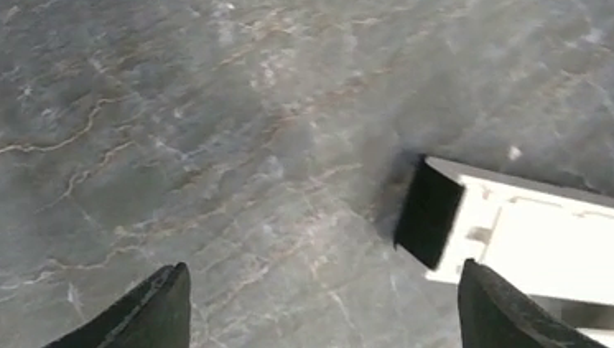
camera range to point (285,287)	198 mm
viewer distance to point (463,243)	184 mm
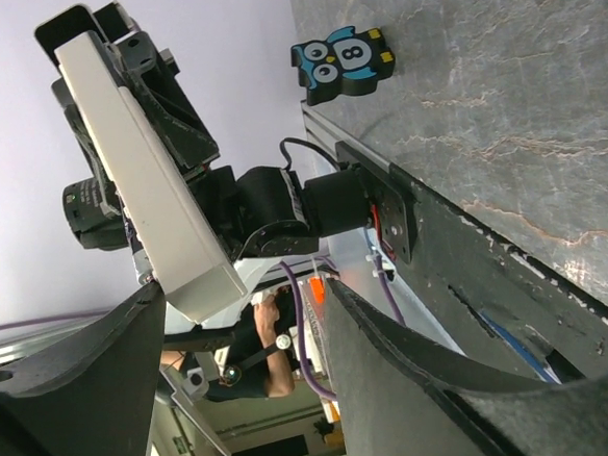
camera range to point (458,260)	329 mm
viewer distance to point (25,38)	599 mm
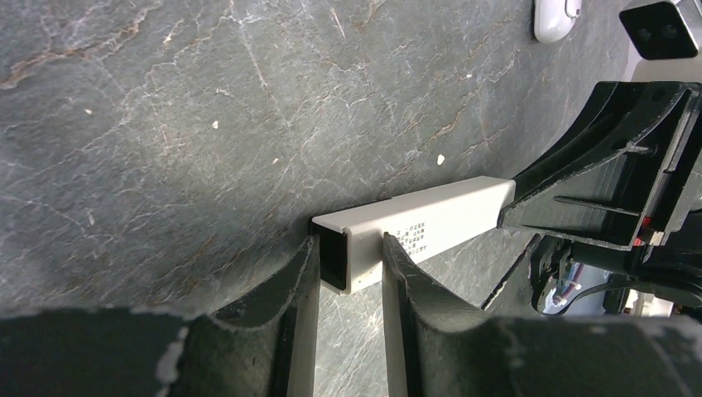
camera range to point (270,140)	132 mm
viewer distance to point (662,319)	34 mm
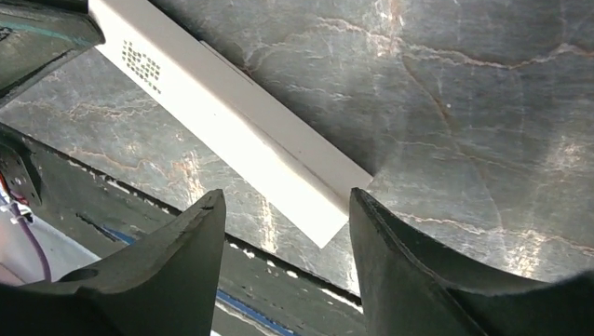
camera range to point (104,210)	343 mm
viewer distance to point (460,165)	149 mm
